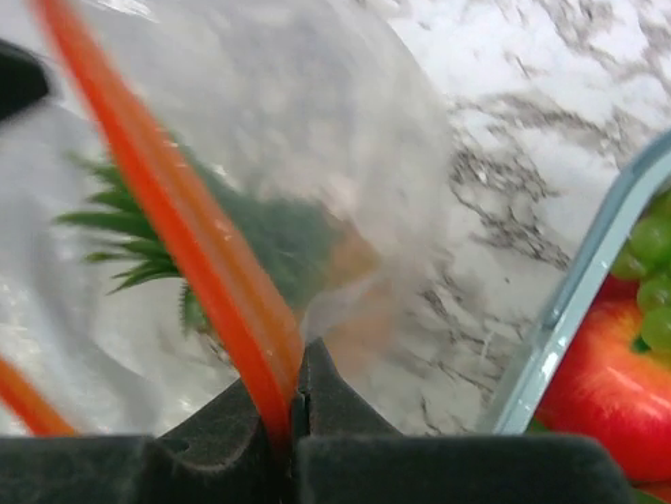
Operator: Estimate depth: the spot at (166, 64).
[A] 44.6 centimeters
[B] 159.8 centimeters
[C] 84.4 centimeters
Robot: A
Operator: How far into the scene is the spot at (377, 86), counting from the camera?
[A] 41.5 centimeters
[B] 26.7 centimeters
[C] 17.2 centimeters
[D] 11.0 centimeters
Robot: A
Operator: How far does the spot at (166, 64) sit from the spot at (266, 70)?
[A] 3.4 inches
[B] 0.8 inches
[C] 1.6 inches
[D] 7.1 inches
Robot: A
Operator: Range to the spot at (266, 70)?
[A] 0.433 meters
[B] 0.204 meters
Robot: A
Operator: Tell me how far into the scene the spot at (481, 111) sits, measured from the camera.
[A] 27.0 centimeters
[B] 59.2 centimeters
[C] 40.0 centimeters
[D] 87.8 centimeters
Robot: C
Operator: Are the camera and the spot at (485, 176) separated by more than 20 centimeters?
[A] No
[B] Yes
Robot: B
